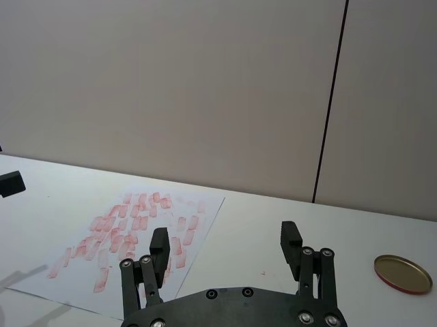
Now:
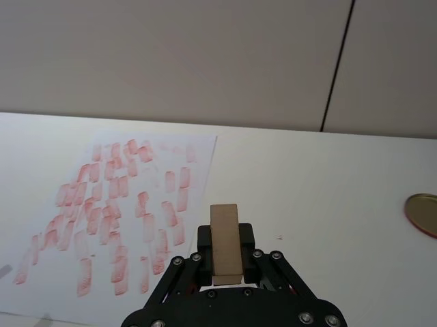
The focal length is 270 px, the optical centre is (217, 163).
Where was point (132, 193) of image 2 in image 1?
[150, 228]
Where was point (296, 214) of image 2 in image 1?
[280, 258]
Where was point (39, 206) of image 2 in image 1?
[76, 228]
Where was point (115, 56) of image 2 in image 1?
[156, 130]
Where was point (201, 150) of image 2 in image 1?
[210, 205]
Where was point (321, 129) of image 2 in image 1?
[312, 201]
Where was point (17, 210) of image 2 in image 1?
[59, 229]
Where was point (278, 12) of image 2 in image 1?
[275, 109]
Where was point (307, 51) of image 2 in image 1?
[297, 137]
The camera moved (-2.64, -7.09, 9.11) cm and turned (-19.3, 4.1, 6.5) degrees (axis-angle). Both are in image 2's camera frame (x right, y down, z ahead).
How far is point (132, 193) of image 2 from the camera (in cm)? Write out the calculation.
Same point in image 1: (150, 228)
Lens distortion: small
With the camera's turn undone = (150, 228) rotated by (19.3, -4.1, -6.5) degrees = (134, 144)
Shift in y = 144 - 193 = -49 px
Pixels from centre = 144 - 163 = -19 px
Depth = (focal length * move down - pixels from centre * move ahead) / shift = (270 * (-7.09) - (-19) * 9.11) / (-49) = (-1914.3 - (-173.09)) / (-49) = -1741.21 / (-49) = 35.5 cm
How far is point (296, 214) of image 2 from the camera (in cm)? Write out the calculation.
Same point in image 1: (280, 258)
Lens distortion: small
With the camera's turn undone = (280, 258) rotated by (19.3, -4.1, -6.5) degrees = (262, 157)
Shift in y = 157 - 214 = -57 px
Pixels from centre = 157 - 163 = -6 px
Depth = (focal length * move down - pixels from centre * move ahead) / shift = (270 * (-7.09) - (-6) * 9.11) / (-57) = (-1914.3 - (-54.66)) / (-57) = -1859.64 / (-57) = 32.6 cm
